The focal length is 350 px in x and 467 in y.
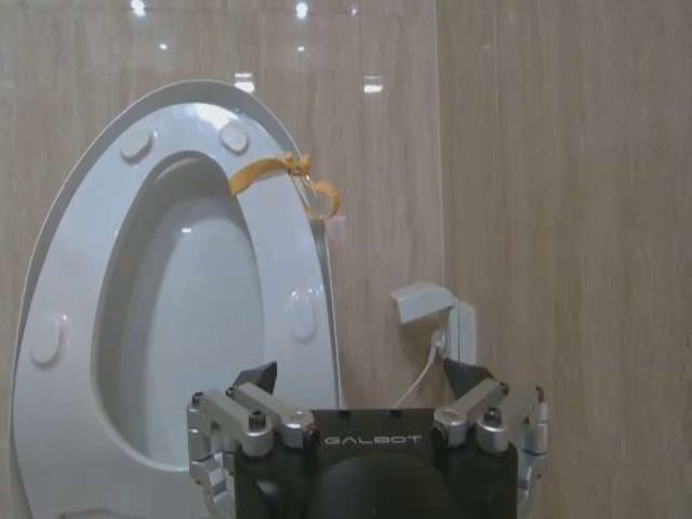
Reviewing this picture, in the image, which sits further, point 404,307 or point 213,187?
point 404,307

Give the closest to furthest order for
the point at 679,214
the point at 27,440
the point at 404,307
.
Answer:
1. the point at 679,214
2. the point at 27,440
3. the point at 404,307

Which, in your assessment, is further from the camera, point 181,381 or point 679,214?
point 181,381

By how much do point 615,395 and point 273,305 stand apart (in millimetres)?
369

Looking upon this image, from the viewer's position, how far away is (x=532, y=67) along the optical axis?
461 millimetres

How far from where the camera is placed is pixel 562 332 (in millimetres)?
413

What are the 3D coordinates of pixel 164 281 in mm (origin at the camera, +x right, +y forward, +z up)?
(-256, 486, -19)

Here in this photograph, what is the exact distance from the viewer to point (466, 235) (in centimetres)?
68.0

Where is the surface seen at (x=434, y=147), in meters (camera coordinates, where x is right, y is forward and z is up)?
(0.195, 0.789, 0.197)

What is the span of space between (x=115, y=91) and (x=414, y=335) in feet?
2.406

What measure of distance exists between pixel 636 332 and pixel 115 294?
0.570 metres

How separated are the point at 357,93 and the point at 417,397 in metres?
0.514

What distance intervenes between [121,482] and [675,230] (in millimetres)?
548

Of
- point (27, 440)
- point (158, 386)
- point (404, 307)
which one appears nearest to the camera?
point (27, 440)

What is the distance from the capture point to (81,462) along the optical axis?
36.2 centimetres

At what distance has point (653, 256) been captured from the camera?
29.9cm

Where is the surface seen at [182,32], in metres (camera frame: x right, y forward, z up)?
(-0.351, 0.735, 0.366)

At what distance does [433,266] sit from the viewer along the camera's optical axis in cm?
77.2

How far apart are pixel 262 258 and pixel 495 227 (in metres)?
0.375

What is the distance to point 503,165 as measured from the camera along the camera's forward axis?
0.541 metres

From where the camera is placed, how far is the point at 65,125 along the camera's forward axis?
694 millimetres

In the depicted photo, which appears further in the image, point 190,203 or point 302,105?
point 302,105

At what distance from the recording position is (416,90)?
2.592ft
